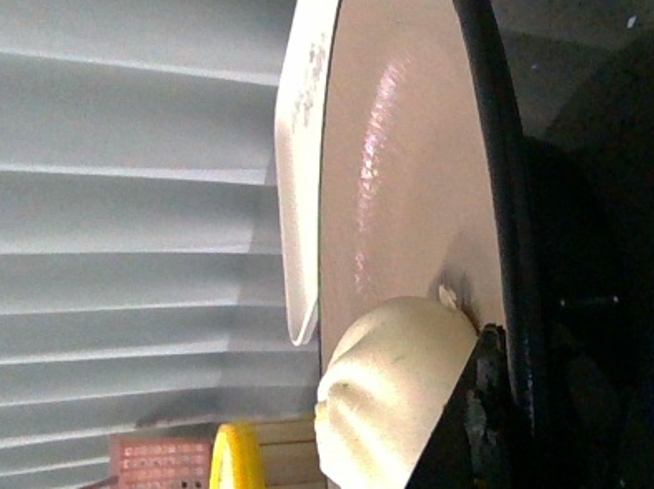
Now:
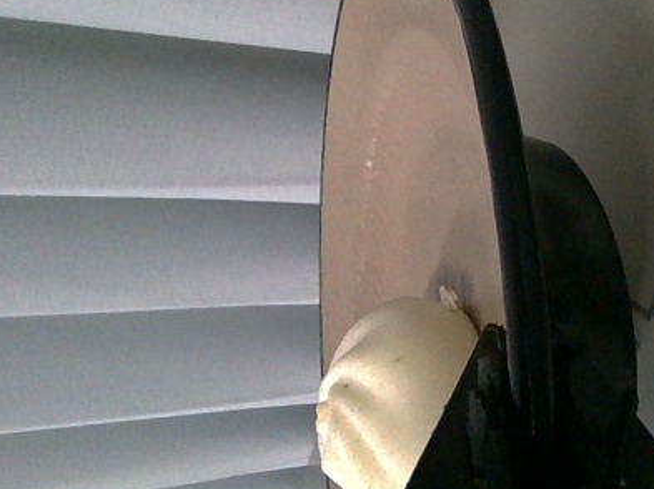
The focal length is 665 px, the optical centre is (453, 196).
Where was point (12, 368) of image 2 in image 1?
[15, 116]
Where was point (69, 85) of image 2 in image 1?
out of view
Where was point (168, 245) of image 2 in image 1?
[139, 12]
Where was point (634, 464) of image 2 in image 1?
on the gripper
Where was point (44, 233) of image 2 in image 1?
out of view
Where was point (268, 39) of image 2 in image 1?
out of view
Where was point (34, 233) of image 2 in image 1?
out of view
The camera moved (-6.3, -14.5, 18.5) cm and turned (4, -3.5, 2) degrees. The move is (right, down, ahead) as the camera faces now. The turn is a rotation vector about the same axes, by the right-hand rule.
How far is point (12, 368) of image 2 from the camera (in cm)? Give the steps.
Same point in image 1: (15, 116)
Lens distortion: small
Corrected for the turn = (15, 116) rotated by (-4, 3.5, -2) degrees = (71, 179)
Disparity in y = 179 - 368 = -189 px
Pixels from centre = 179 - 196 = -17 px
Depth = (focal length * move down - pixels from centre * move ahead) / disparity = (665 * (-14.5) - (-17) * 18.5) / (-189) = (-9642.5 - (-314.5)) / (-189) = -9328 / (-189) = 49.4 cm
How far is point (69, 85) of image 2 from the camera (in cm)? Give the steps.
Same point in image 1: out of view, so can't triangulate
Estimated depth ≈ 33.2 cm
